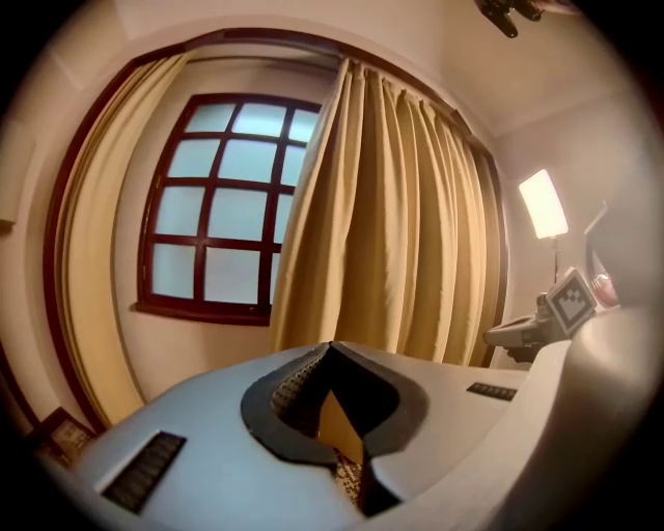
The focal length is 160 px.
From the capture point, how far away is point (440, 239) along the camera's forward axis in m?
0.660

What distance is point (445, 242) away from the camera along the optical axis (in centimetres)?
66.7

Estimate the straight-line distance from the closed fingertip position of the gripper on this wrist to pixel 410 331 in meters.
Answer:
0.759

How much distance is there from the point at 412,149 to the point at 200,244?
1.071 m

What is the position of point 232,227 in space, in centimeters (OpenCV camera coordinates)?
(-39.5, -14.4, 56.7)

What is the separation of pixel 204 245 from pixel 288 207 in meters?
0.382

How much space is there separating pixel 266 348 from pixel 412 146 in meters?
1.190

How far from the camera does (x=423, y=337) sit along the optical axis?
66.4 centimetres

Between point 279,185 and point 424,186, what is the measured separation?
2.324 feet

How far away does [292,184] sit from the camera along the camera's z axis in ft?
2.090

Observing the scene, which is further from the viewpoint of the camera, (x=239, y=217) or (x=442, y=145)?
(x=442, y=145)

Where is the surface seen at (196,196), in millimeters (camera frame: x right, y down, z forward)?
(-563, -281, 510)

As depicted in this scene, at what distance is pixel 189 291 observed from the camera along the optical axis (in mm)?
509

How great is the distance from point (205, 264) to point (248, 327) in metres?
0.306

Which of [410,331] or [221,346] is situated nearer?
[221,346]

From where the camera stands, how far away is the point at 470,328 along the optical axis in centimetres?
75.9

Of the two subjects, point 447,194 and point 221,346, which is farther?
point 447,194

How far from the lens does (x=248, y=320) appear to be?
568 millimetres

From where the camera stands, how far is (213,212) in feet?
1.766

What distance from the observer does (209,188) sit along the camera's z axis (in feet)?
1.727

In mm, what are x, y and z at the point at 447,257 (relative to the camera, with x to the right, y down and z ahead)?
(585, -27, 676)

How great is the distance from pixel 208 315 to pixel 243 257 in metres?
0.282

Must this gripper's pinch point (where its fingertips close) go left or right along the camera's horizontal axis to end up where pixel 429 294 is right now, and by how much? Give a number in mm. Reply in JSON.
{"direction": "right", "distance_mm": 464}

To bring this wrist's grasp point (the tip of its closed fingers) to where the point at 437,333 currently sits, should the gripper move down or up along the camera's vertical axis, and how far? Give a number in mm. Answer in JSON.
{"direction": "down", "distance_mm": 294}

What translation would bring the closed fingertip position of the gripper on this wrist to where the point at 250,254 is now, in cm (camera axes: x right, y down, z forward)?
(-33.0, -8.8, 48.0)
